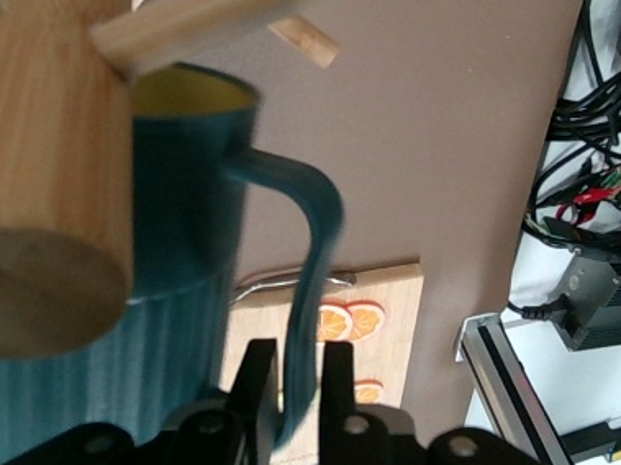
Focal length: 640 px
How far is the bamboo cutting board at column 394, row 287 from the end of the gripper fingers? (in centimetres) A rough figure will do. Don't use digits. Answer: Forty centimetres.
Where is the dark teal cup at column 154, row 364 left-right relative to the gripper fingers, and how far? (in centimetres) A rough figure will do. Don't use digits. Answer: Left by three centimetres.
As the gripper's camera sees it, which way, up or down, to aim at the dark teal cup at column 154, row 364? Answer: Up.
